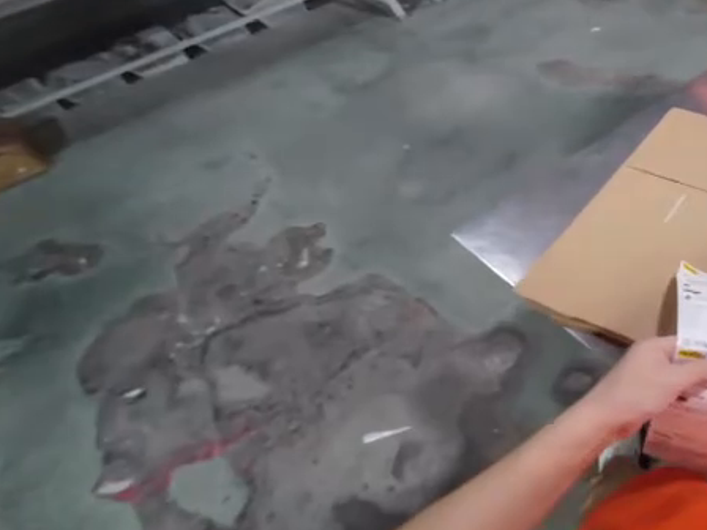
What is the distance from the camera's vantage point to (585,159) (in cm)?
158.2

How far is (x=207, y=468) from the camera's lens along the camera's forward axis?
176.9cm

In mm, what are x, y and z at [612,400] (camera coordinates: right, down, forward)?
(164, 131, 340)

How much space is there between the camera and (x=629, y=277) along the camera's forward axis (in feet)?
1.560

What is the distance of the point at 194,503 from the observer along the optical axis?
172.2 cm

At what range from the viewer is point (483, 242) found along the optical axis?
1663mm

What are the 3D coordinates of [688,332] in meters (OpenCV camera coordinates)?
(0.243, 0.084, 0.357)

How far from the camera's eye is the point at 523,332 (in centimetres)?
144.6

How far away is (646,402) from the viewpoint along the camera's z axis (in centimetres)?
33.3

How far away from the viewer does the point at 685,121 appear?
0.501m

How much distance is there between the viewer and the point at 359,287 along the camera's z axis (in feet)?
6.117
